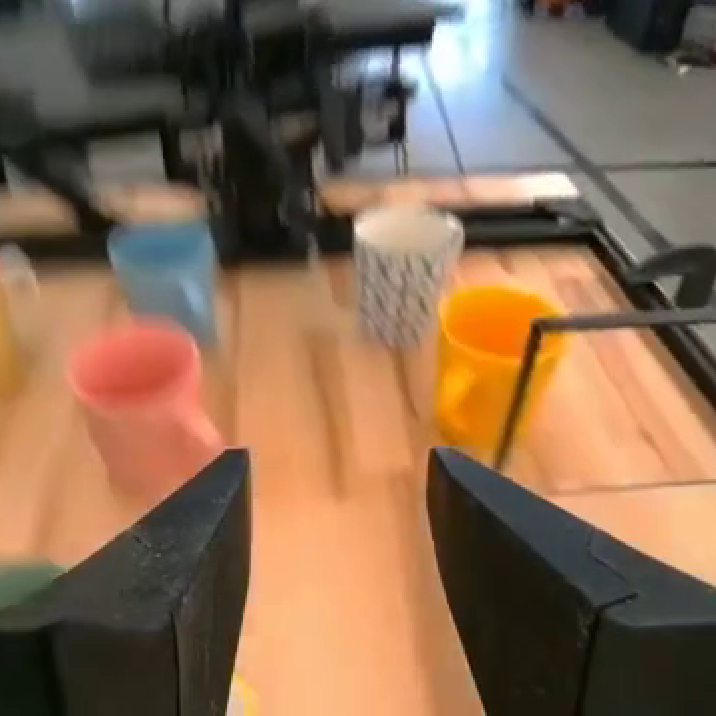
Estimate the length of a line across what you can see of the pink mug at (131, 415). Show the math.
True size ≈ 7.7 cm
Endpoints: (91, 431), (200, 388)
Size in pixels = √((200 − 91)² + (431 − 388)²) = 117 px
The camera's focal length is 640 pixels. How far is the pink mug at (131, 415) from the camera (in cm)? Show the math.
Depth = focal length × true size ÷ size in pixels = 640 × 7.7 ÷ 117 = 42.1 cm
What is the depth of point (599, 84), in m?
3.83
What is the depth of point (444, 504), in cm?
9.6
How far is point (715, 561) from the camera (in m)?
0.37
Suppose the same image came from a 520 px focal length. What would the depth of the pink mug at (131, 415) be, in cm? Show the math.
Depth = focal length × true size ÷ size in pixels = 520 × 7.7 ÷ 117 = 34.2 cm
